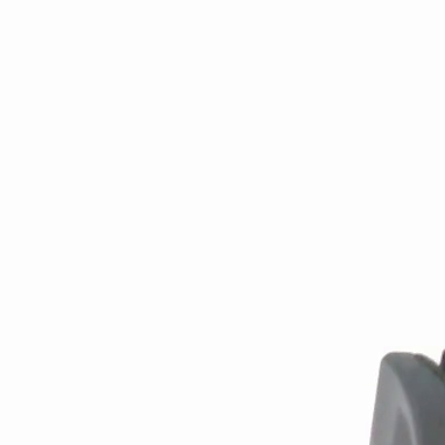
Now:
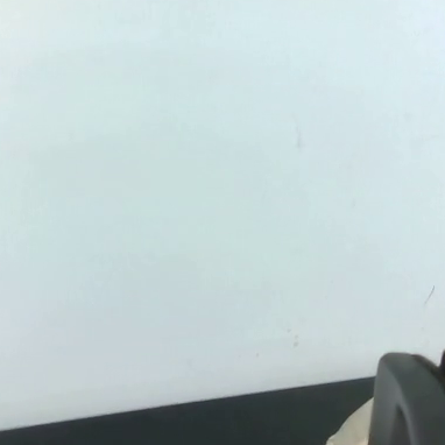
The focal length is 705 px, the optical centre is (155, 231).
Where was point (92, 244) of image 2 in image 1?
[197, 272]
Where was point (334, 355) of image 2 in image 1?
out of view
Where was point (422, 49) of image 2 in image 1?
out of view
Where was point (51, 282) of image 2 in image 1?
[151, 315]
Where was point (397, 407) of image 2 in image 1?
on the gripper
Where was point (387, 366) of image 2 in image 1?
on the gripper
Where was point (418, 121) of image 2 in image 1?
out of view
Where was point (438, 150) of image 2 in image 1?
out of view
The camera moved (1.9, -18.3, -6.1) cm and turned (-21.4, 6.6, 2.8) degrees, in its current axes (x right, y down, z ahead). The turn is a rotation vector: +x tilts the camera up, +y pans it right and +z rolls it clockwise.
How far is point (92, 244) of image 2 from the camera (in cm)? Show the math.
In image 1: (197, 272)
Lens distortion: small
Corrected for the turn = (197, 272) rotated by (21.4, -6.6, -2.8) degrees = (110, 1)
Shift in y = 1 - 244 = -243 px
Pixels from centre = 1 - 231 = -230 px
Depth = (focal length × move down - pixels from centre × move ahead) / shift = (705 × (-18.3) - (-230) × (-6.1)) / (-243) = (-12901.5 - 1403) / (-243) = -14304.5 / (-243) = 58.9 cm
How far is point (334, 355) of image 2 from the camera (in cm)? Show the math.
In image 1: out of view, so can't triangulate
Depth by eye ≈ 70.3 cm
